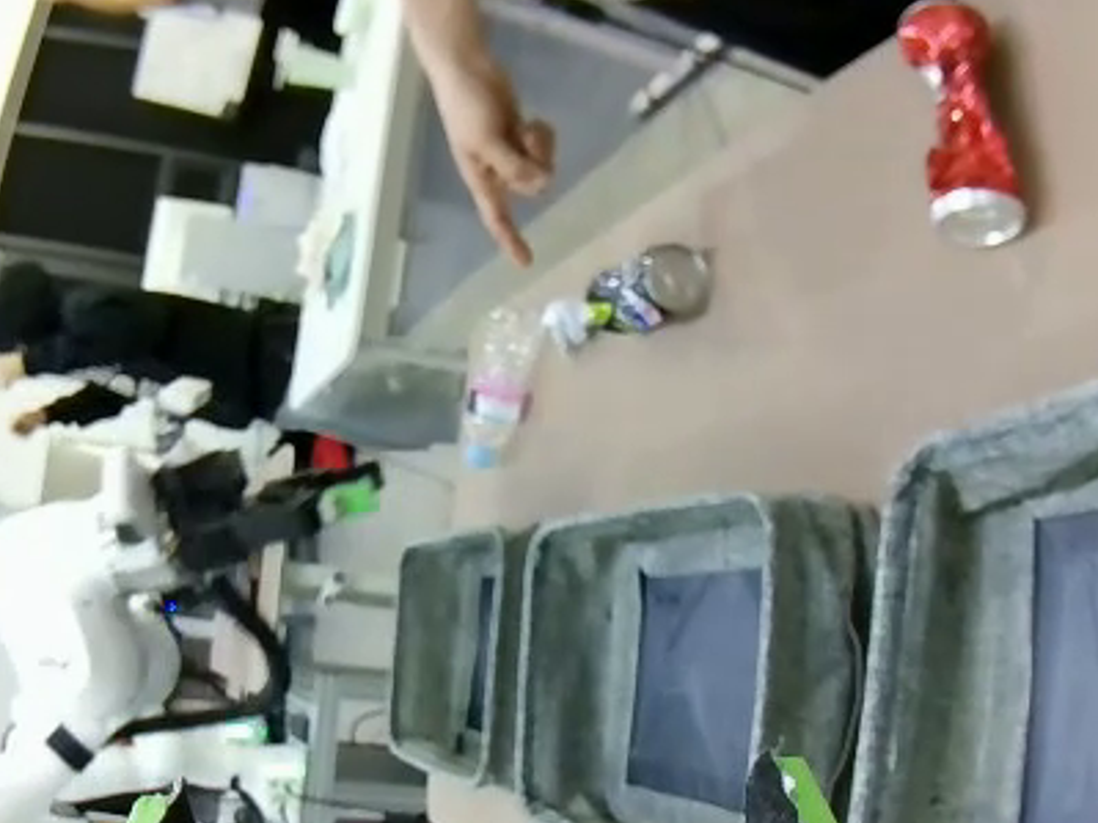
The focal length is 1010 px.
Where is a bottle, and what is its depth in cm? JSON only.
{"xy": [504, 353], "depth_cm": 101.5}
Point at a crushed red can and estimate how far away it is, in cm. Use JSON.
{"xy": [945, 37], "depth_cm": 42.3}
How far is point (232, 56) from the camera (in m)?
5.19
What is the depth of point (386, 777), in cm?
240.1
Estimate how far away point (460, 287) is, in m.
3.93
